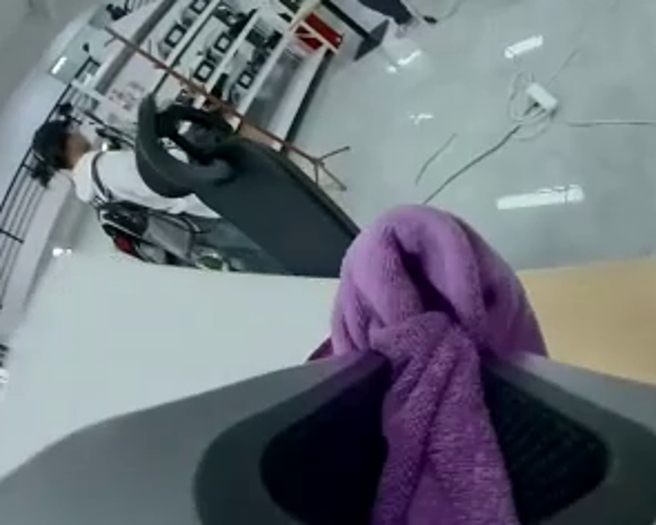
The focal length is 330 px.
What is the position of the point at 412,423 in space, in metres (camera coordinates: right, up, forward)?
(0.022, -0.047, 0.094)

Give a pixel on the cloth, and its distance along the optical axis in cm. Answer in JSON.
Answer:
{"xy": [430, 332], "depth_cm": 9.8}

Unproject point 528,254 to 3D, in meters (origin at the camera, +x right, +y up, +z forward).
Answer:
(0.708, 0.003, 1.066)

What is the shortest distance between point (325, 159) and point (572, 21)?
198.5cm

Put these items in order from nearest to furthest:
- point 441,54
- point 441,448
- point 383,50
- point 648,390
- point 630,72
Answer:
1. point 648,390
2. point 441,448
3. point 630,72
4. point 441,54
5. point 383,50

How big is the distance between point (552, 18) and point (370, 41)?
6.638 ft

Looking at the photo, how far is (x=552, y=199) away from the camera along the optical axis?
1023 millimetres

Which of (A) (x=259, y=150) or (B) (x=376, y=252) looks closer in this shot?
(B) (x=376, y=252)

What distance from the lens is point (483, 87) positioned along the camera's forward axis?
144.8 cm

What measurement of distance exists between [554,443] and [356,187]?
211.8 cm

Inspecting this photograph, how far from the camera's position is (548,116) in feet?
3.600

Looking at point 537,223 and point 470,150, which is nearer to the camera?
point 537,223

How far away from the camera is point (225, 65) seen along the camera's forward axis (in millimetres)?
2962

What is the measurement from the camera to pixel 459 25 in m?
1.779

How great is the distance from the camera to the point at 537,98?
1.103 m

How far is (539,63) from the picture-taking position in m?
1.183

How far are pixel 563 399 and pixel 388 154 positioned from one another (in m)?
2.038

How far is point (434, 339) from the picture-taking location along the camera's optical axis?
0.098 metres
